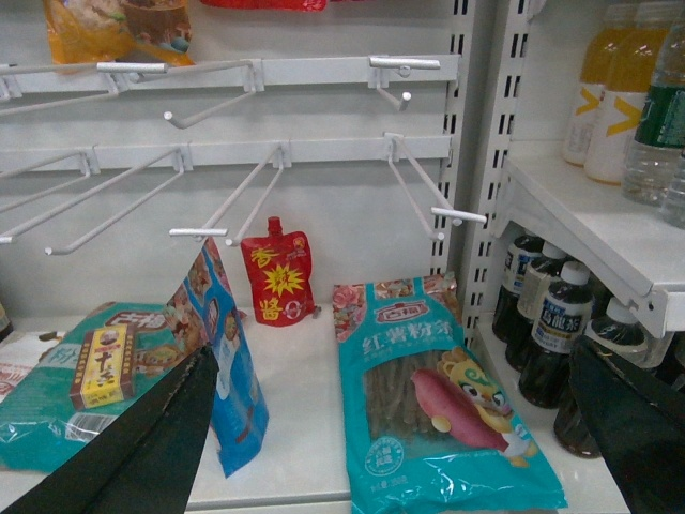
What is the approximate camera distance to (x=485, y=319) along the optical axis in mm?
750

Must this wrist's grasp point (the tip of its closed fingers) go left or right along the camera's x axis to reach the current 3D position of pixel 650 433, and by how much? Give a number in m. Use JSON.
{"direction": "right", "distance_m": 0.046}

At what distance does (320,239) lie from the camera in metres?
0.670

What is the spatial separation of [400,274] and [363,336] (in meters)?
0.152

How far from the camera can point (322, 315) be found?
2.302ft

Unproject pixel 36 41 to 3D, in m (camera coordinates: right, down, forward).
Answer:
(-0.377, -0.275, 0.512)

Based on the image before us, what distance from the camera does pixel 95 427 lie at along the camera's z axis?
43.9cm

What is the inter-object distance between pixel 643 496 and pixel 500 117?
0.591 m

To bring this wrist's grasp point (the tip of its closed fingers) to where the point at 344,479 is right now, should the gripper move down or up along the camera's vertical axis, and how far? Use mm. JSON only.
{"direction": "down", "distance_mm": 196}

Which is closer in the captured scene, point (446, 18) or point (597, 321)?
point (597, 321)

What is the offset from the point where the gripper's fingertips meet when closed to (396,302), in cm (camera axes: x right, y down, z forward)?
(6.1, 2.9, 56.0)

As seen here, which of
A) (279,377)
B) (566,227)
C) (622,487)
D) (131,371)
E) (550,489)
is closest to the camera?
(622,487)

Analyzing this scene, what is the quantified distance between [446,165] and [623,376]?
57.8 cm

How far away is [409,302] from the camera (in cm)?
65.4

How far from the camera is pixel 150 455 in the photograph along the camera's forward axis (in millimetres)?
70

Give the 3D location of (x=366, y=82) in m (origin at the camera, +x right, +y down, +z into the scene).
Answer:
(0.021, -0.242, 0.555)

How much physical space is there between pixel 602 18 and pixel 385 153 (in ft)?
1.029

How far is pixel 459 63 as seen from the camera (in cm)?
55.9

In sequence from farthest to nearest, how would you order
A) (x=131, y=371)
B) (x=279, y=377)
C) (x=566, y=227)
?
1. (x=279, y=377)
2. (x=131, y=371)
3. (x=566, y=227)

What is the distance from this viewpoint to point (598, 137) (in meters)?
0.490

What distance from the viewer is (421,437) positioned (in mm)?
443

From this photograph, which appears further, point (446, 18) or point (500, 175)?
point (500, 175)

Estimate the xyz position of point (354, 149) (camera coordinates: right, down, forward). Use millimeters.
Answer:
(5, -162, 579)

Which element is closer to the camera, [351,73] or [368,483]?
[368,483]

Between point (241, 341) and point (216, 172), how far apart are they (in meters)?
0.256

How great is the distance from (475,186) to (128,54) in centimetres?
49.2

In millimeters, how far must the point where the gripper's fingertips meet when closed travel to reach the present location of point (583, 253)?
375
